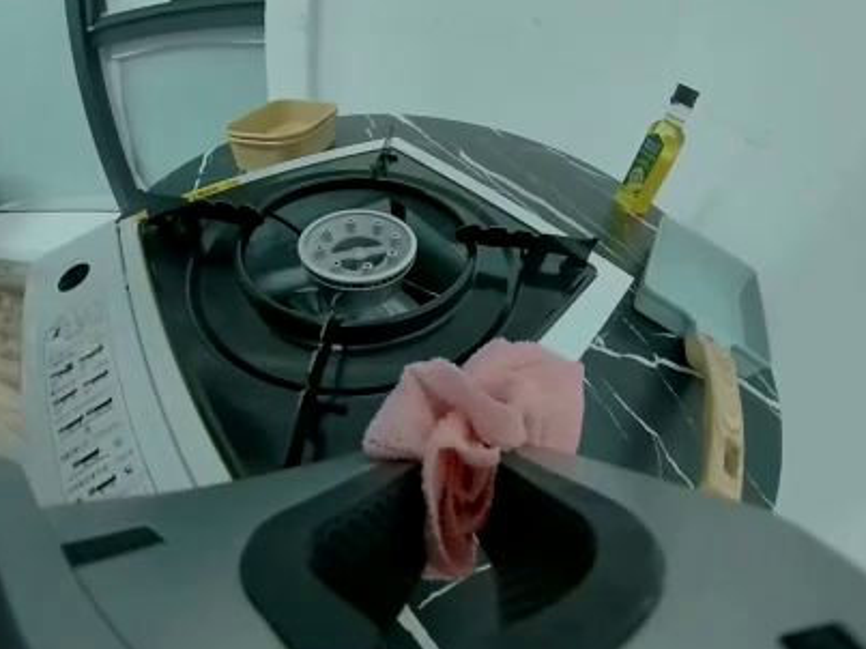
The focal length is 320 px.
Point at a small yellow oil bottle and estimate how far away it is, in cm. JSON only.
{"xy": [656, 155], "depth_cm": 43.0}
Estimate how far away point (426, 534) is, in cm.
8.6
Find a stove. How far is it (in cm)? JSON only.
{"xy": [231, 336], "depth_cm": 12.4}
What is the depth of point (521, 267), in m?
0.197
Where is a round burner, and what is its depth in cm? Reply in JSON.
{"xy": [355, 248], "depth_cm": 19.3}
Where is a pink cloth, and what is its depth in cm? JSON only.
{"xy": [445, 415], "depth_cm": 9.8}
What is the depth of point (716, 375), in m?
0.201
